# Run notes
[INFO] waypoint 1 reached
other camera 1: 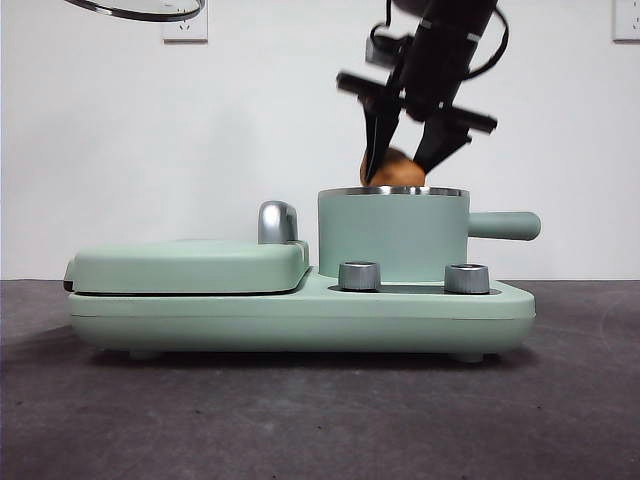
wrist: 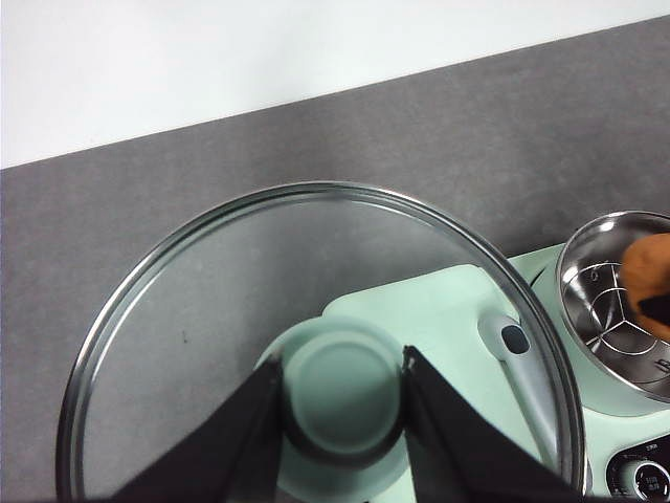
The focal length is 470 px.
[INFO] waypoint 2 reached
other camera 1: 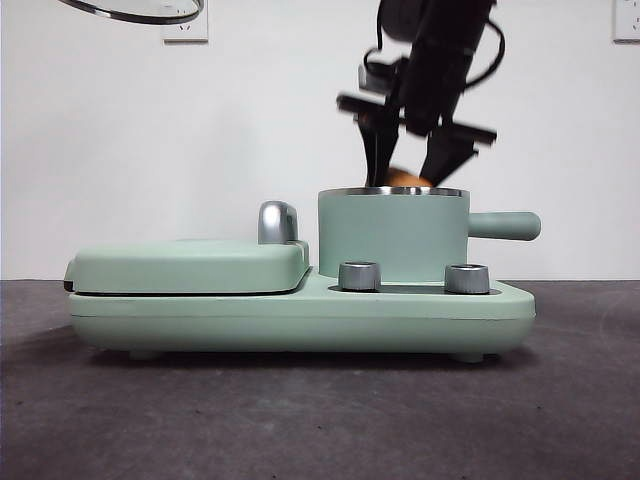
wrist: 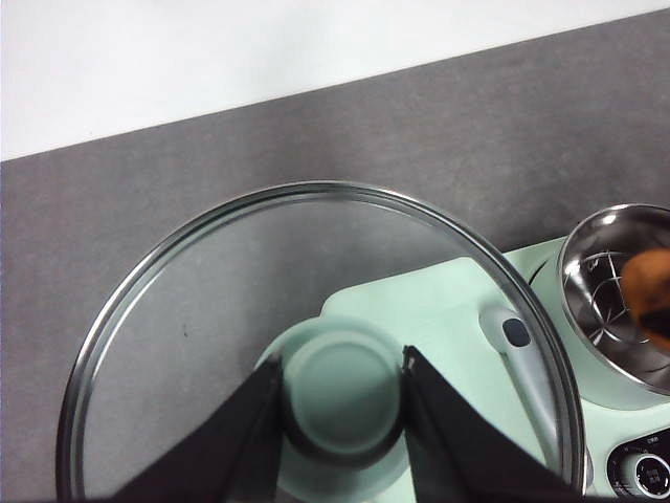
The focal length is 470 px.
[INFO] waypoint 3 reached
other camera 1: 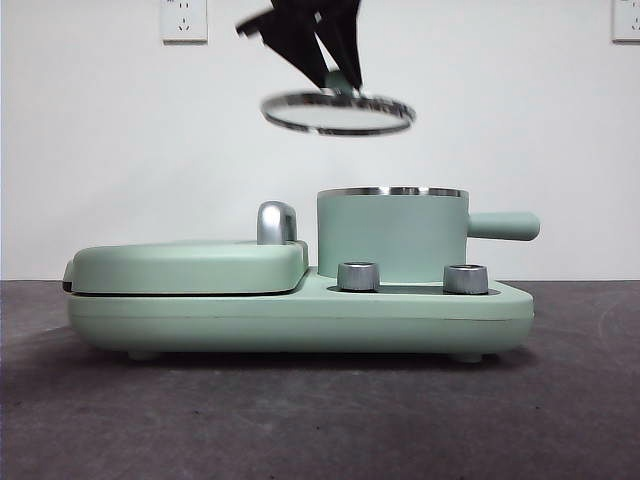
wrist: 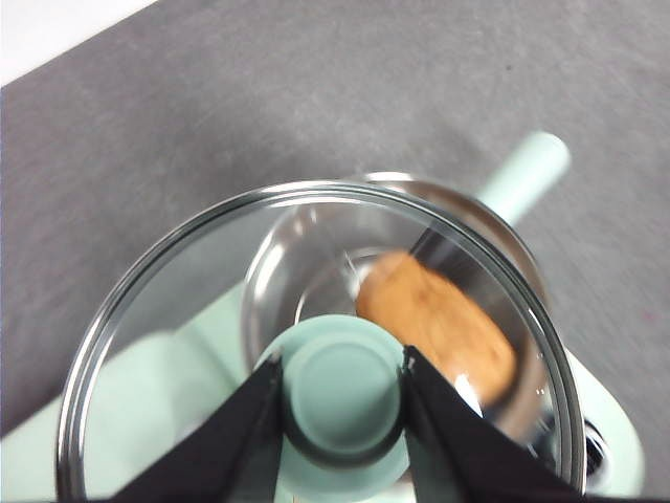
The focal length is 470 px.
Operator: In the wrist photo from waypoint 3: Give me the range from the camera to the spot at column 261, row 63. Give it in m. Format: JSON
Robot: {"estimate_m": 0.463}
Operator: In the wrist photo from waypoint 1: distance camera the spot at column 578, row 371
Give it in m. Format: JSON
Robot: {"estimate_m": 0.375}
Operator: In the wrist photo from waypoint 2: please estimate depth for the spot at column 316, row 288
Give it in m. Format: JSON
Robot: {"estimate_m": 0.475}
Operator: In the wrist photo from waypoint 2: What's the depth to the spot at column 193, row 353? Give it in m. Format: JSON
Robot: {"estimate_m": 0.434}
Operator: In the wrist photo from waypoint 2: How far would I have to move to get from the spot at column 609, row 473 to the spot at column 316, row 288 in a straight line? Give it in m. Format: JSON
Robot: {"estimate_m": 0.296}
